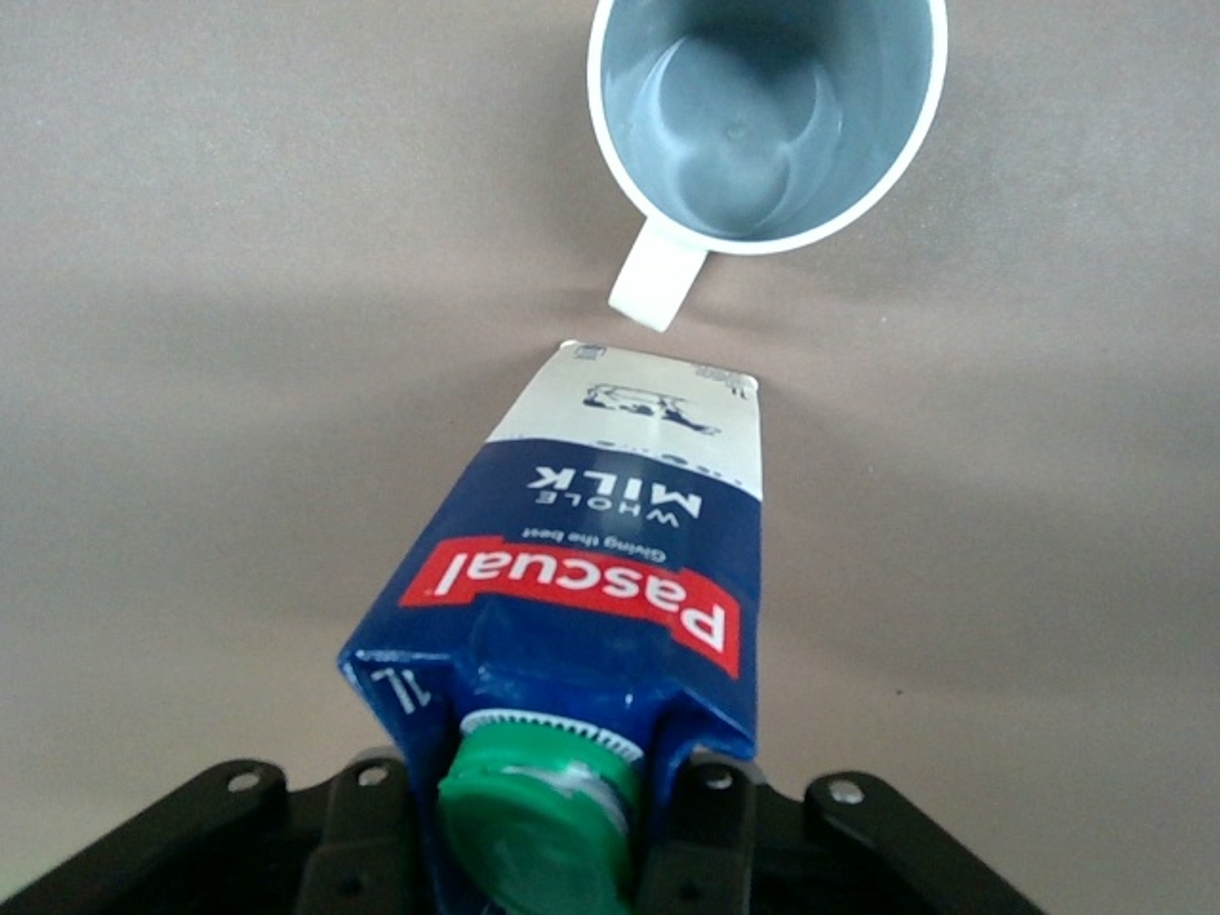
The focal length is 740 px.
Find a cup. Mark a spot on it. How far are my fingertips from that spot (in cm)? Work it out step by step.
Where the fingertips would meet: at (569, 745), depth ≈ 16.4 cm
Cup: at (755, 122), depth ≈ 25.5 cm
Forward = object depth − fingertip depth = 25.5 − 16.4 = 9.1 cm
Right of the fingertips ≈ 5.9 cm
Down from the fingertips ≈ -18.1 cm
Distance = √(forward² + right² + down²) = √(9.1² + 5.9² + (-18.1)²) = 21.1 cm
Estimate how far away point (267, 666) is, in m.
0.34
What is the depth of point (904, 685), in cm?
31.2
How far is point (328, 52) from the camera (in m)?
0.26
